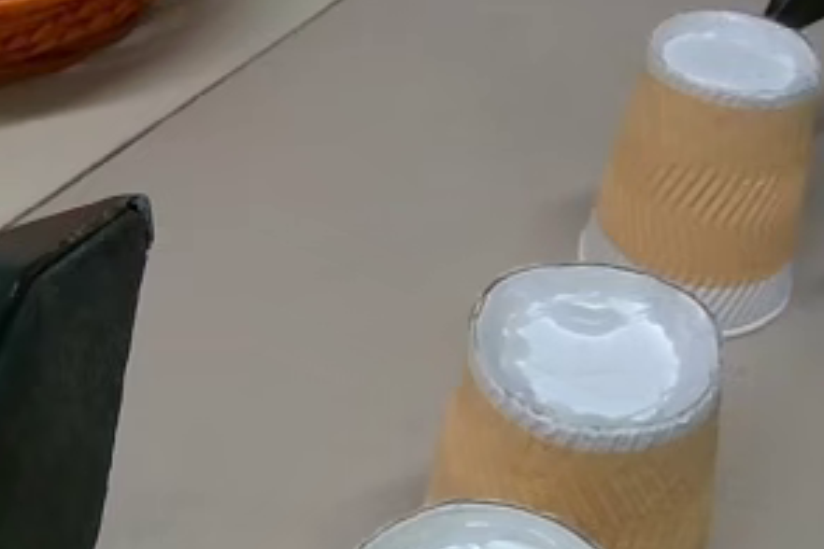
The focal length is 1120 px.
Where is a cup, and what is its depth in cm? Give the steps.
Location: (702, 197)
Opposite edges: (619, 131), (801, 195)
Size in the image = sqrt((801 - 619)^2 + (195 - 131)^2) = 193 px
True size: about 5.6 cm
Depth = focal length * true size / size in the image = 1120 * 5.6 / 193 = 32.5 cm
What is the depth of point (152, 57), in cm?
46.1
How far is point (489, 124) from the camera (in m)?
0.431
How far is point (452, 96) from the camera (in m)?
0.447
